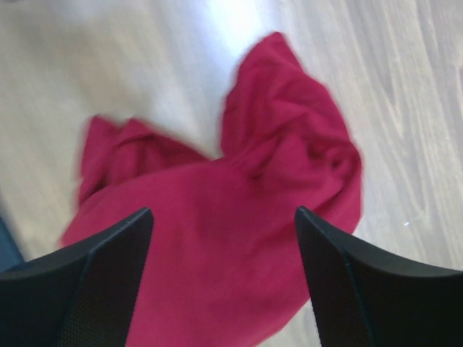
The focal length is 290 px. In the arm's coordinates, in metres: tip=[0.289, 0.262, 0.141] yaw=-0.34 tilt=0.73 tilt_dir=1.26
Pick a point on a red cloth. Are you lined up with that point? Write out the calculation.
Red cloth: pixel (224, 280)
Going straight down, the gripper lands at: (227, 189)
Gap right in the image: about -0.002 m
Gap up in the image: about -0.066 m
Image right, in the arm's axes = (cos(yaw), sin(yaw)) = (cos(-0.34), sin(-0.34)) = (0.943, -0.333)
Image up, in the arm's axes = (-sin(yaw), cos(yaw)) = (0.333, 0.943)
Move = gap right * image right + gap up * image up = -0.002 * (0.943, -0.333) + (-0.066) * (0.333, 0.943) = (-0.024, -0.062) m
Target = tip + move = (0.289, 0.262) + (-0.024, -0.062) = (0.265, 0.200) m
Distance to move = sqrt((-0.024)^2 + (-0.062)^2) = 0.066 m
Lined up (within 0.02 m)? 0.066 >= 0.02, so no
